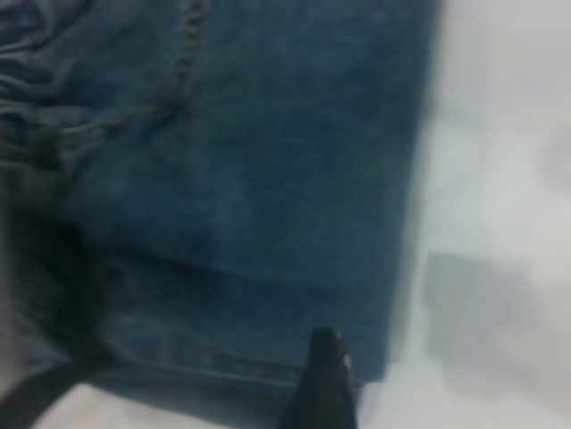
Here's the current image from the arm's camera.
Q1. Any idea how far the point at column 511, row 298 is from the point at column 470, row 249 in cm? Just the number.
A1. 2.6

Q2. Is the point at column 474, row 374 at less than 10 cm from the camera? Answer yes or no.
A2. No.

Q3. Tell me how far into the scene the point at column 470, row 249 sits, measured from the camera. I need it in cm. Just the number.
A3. 24.4

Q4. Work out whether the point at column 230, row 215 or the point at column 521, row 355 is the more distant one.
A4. point at column 230, row 215

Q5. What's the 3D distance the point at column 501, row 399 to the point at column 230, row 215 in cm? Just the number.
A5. 15.5

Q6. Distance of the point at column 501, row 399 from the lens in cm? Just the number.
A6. 24.0

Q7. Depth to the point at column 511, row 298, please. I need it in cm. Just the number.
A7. 23.8

